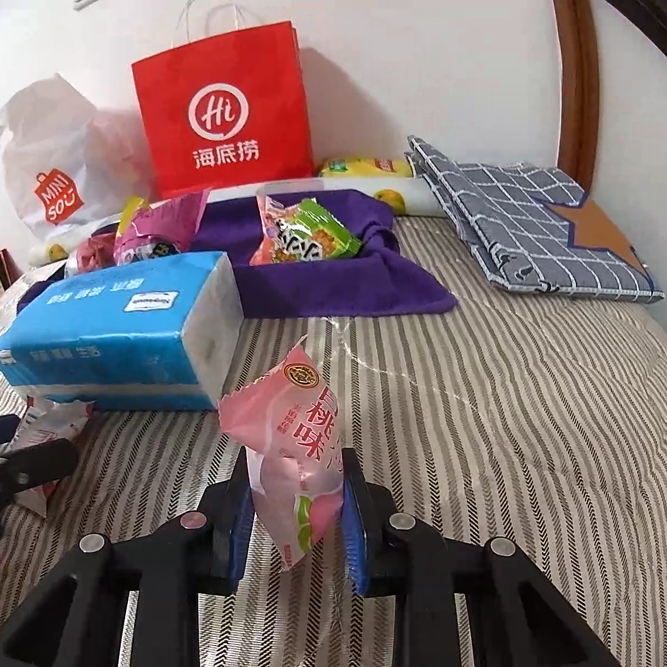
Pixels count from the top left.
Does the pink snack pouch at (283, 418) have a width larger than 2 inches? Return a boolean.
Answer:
False
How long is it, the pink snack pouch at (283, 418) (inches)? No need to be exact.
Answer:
2 inches.
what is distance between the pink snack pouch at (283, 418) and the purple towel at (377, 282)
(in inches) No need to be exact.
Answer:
6 inches.
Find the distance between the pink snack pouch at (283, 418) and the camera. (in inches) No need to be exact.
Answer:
4 inches.
